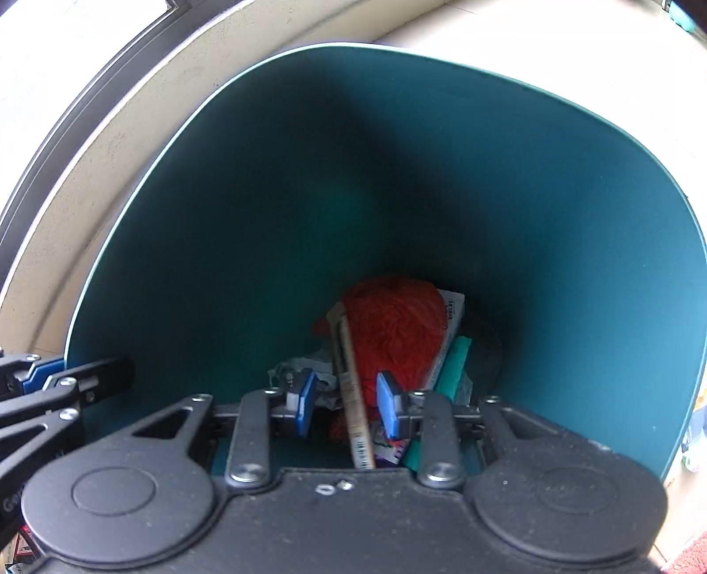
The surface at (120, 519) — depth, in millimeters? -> 36
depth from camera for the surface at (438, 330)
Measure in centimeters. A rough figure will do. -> 26
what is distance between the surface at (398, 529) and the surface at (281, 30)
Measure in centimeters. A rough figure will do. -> 61
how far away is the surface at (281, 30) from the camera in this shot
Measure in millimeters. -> 398
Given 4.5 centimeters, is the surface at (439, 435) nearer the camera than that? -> no
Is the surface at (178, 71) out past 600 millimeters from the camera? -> no
